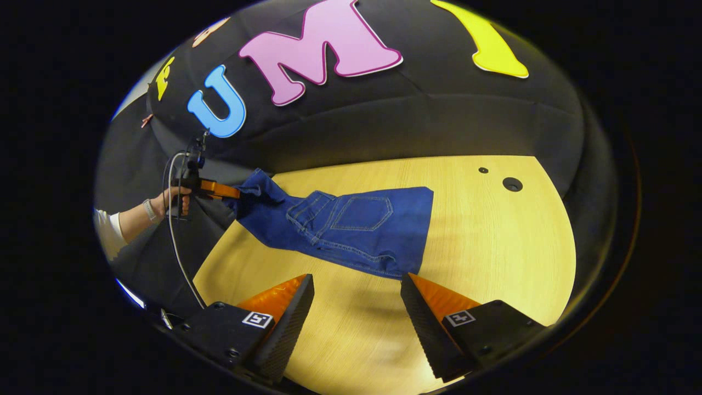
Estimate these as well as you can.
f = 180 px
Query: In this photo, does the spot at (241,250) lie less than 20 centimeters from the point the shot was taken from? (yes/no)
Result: No.
